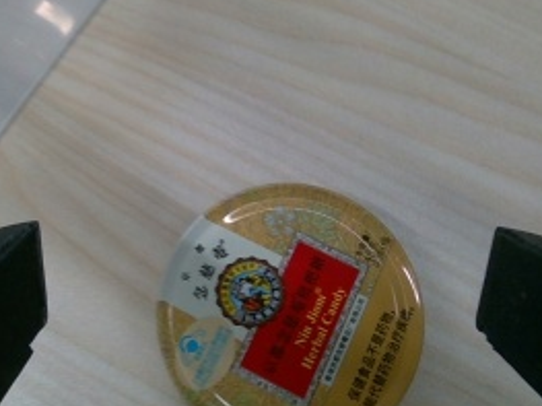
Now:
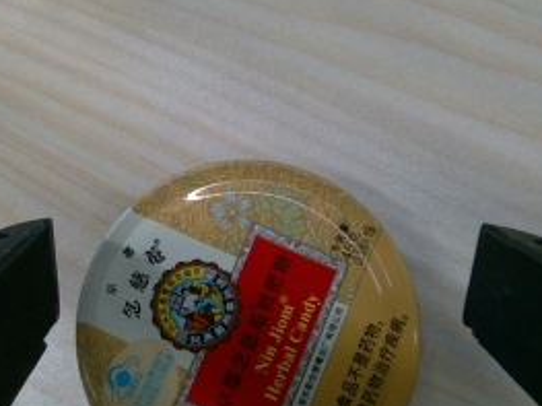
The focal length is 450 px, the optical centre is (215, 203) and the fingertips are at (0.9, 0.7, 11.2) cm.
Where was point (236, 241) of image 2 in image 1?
[283, 244]
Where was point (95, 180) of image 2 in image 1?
[164, 195]
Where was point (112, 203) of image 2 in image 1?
[177, 214]
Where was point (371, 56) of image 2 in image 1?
[387, 108]
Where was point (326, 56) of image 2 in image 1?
[351, 107]
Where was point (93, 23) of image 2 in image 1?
[167, 73]
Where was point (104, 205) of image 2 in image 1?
[170, 215]
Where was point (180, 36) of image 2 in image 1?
[235, 86]
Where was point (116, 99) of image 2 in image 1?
[183, 133]
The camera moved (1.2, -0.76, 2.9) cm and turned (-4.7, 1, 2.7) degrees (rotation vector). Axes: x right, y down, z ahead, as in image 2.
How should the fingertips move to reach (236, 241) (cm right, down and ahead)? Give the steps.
Same point in image 1: (283, 244)
Lens distortion: small
Corrected for the turn = (283, 244) rotated by (4.7, -1, -2.7) degrees = (276, 204)
Disparity in x = 276 - 236 = 40 px
Pixels from centre = 276 - 215 = 61 px
Depth = (focal length * move right - pixels from centre * move ahead) / disparity = (450 * 1.2 - 61 * 2.9) / 40 = (540 - 176.9) / 40 = 363.1 / 40 = 9.1 cm
Right of the camera = (x - centre x) * depth / focal length = (236 - 215) * 9.1 / 450 = 0.4 cm
Down from the camera = (y - centre y) * depth / focal length = (241 - 203) * 9.1 / 450 = 0.8 cm
Offset = (right, down, depth) - fingertips = (0.4, 0.8, 9.1) - (0.9, 0.7, 11.2) = (-0.5, 0.1, -2.1) cm
Would closing now pinch that exact spot? yes
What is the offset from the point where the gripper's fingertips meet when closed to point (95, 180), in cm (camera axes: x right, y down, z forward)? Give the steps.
Same point in image 1: (164, 195)
Lens distortion: small
Corrected for the turn = (164, 195) rotated by (4.7, -1, -2.7) degrees = (155, 161)
Disparity in x = 155 - 95 = 60 px
Pixels from centre = 155 - 215 = -60 px
Depth = (focal length * move right - pixels from centre * move ahead) / disparity = (450 * 1.2 - (-60) * 2.9) / 60 = (540 - (-174)) / 60 = 714 / 60 = 11.9 cm
Right of the camera = (x - centre x) * depth / focal length = (95 - 215) * 11.9 / 450 = -3.2 cm
Down from the camera = (y - centre y) * depth / focal length = (180 - 203) * 11.9 / 450 = -0.6 cm
Offset = (right, down, depth) - fingertips = (-3.2, -0.6, 11.9) - (0.9, 0.7, 11.2) = (-4.1, -1.3, 0.7) cm
Would closing now pinch that exact spot? maybe
